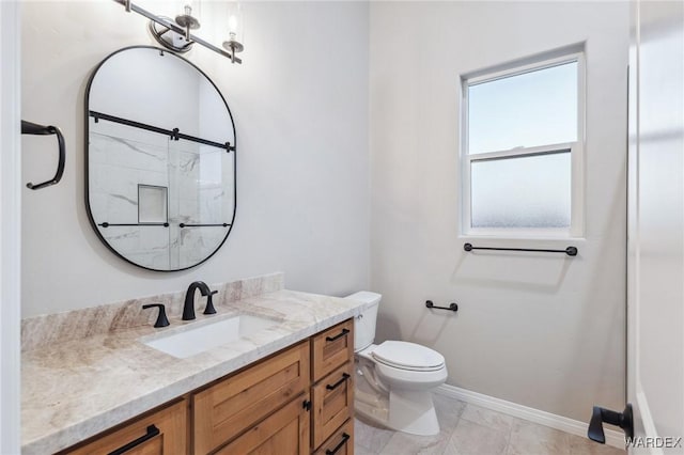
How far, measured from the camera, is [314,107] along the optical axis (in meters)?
2.11

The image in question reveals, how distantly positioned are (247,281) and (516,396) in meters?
1.87

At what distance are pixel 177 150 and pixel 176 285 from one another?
1.84ft

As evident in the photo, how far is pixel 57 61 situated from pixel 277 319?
1117 mm

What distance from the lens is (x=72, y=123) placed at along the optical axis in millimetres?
1047

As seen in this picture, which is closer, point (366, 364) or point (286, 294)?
point (286, 294)

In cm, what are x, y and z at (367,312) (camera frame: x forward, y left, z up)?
(215, -17, -57)

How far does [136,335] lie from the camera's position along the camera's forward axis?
107cm

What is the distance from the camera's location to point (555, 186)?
204cm

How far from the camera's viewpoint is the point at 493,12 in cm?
215

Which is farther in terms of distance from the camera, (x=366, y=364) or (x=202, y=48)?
(x=366, y=364)

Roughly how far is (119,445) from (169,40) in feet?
4.46

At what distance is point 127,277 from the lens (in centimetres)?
118

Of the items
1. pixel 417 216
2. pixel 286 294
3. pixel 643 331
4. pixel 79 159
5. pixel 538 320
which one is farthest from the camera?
pixel 417 216

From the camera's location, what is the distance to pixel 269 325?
1.29 m

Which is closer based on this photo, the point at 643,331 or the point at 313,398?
the point at 643,331

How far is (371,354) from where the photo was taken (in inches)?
80.6

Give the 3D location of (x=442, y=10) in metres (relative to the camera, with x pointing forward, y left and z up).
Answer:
(2.33, -0.73, 1.57)

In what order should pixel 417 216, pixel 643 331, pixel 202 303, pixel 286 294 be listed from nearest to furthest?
pixel 643 331, pixel 202 303, pixel 286 294, pixel 417 216

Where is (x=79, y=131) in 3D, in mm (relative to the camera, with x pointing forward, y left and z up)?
(1065, 865, 315)

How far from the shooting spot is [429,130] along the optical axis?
2.39 meters

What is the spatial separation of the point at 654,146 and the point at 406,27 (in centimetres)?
251

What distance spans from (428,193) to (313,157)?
901mm
